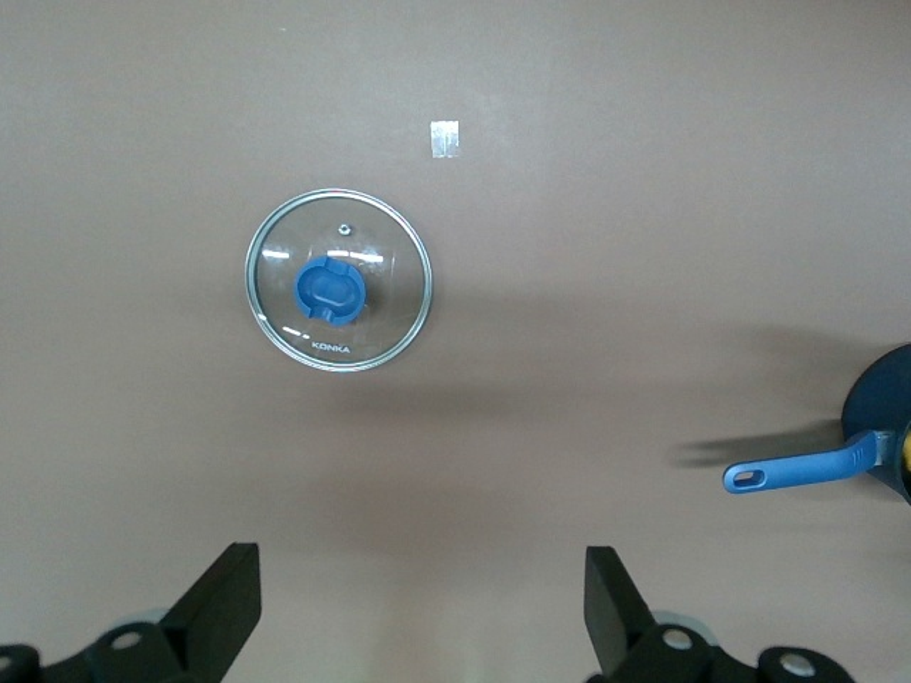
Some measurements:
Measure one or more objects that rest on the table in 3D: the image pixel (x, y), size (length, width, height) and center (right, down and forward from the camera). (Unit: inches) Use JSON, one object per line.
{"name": "glass pot lid", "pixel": [338, 279], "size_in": [6.7, 6.5, 2.2], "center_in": [-4.3, -1.9, 19.5]}

